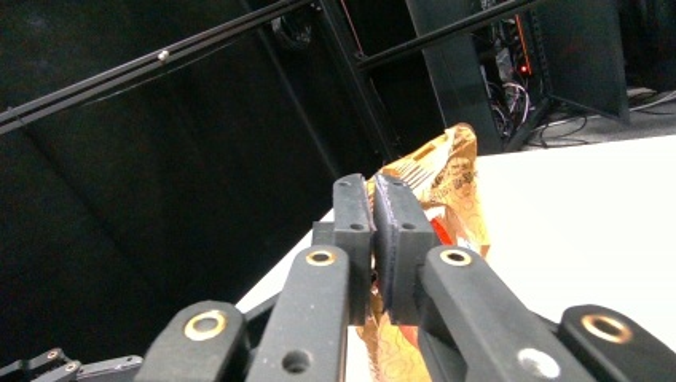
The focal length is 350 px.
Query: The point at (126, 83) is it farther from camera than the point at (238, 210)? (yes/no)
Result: no
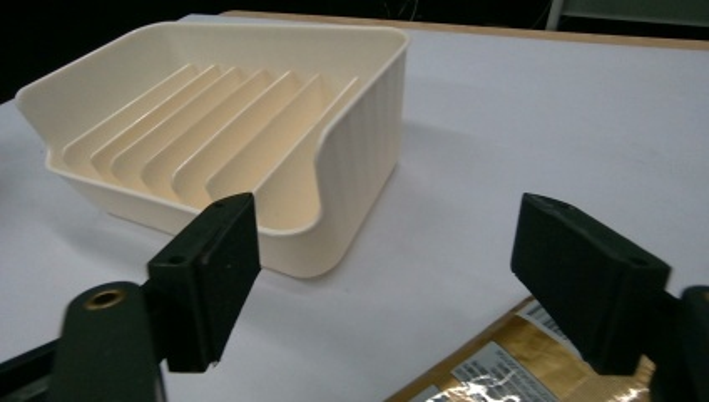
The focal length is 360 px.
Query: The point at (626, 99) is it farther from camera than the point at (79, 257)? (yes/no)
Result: yes
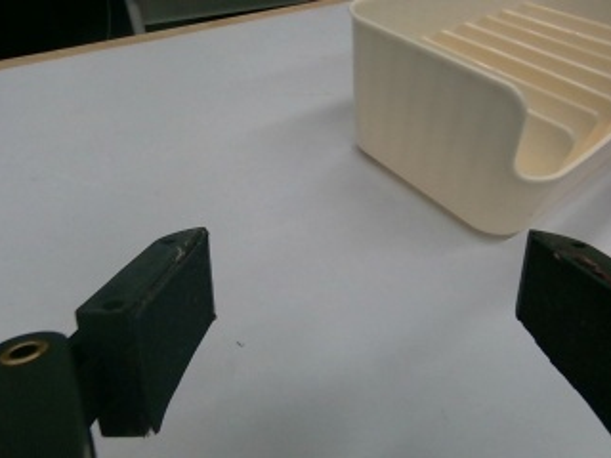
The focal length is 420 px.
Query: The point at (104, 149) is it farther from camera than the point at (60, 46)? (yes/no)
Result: no
